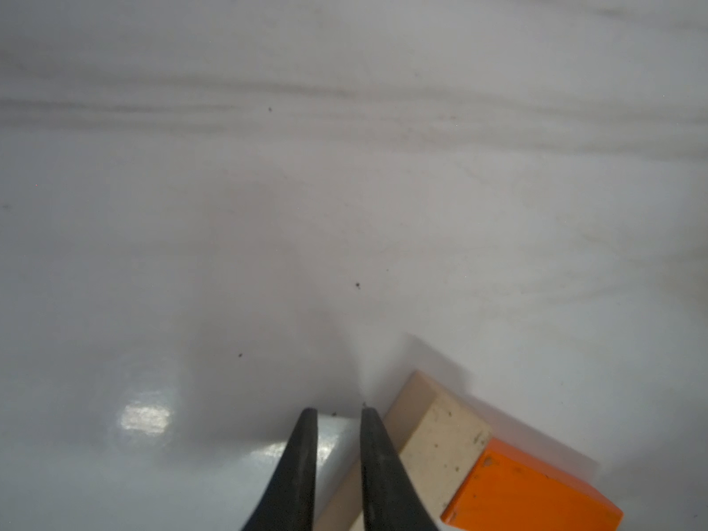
What depth does the camera see the spot at <128, 350> at? about 3.0 inches
From the camera's point of view, which is nearer: the spot at <84, 73> or the spot at <676, 228>? the spot at <84, 73>
the depth at the spot at <19, 39>? about 2.4 inches
Does the spot at <123, 269> fall at a range of less than 3.8 inches from the camera? (yes/no) yes
Which is the more faraway one, the spot at <651, 221> or the spot at <142, 321>? the spot at <651, 221>
The spot at <676, 228> is how far from the spot at <651, 221>? about 0.6 inches
